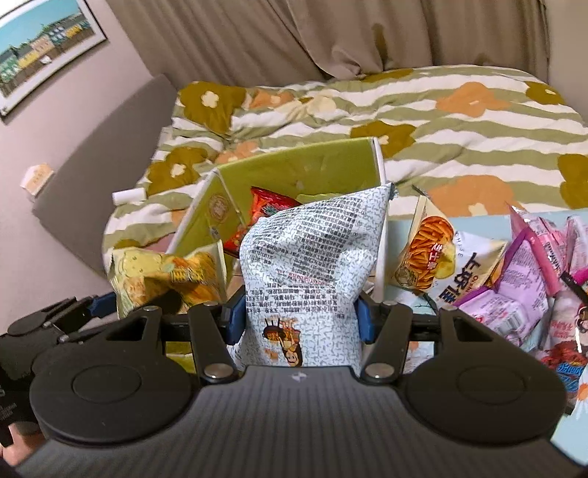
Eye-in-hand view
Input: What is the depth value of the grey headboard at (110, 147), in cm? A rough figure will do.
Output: 101 centimetres
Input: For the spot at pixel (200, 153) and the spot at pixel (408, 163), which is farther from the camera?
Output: the spot at pixel (200, 153)
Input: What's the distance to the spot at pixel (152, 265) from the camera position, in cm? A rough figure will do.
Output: 20 centimetres
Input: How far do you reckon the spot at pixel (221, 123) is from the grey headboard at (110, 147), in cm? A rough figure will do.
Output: 55 centimetres
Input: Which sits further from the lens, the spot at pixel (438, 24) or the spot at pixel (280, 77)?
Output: the spot at pixel (280, 77)
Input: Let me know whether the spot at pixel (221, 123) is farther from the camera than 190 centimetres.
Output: no
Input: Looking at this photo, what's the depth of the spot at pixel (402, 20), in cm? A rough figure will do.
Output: 89 centimetres
